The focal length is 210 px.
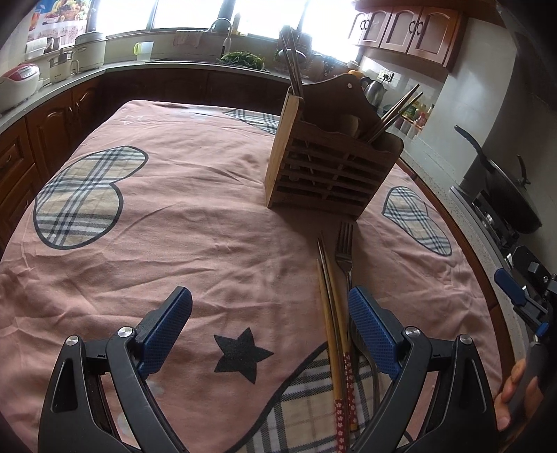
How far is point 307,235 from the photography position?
24.9cm

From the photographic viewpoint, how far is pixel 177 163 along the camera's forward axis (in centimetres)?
27.7

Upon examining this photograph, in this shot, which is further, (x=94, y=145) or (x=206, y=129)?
(x=206, y=129)

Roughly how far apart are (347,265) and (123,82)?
149.0 cm

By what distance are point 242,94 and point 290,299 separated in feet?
4.172

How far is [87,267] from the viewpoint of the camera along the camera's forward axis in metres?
0.142

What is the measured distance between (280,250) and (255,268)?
3.6 centimetres

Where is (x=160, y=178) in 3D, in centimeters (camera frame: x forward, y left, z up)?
(24.7, 13.8, 6.5)

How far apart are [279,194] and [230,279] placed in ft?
0.396

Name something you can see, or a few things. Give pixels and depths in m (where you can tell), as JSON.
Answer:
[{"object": "pink tablecloth", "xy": [195, 216], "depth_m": 0.220}, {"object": "wok", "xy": [505, 188]}, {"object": "wooden slatted utensil holder", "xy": [327, 163], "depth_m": 0.230}]

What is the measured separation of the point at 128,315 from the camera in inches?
5.15

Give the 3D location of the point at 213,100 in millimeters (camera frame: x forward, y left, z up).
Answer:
(1105, 328, 769)

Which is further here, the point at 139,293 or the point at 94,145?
the point at 94,145

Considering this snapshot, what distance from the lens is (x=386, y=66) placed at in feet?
3.840

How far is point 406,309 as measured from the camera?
0.204m

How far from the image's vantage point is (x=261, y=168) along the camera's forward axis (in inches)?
12.86

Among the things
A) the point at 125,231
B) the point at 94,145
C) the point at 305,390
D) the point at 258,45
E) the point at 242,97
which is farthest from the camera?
the point at 258,45

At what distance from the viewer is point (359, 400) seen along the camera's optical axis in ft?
0.420
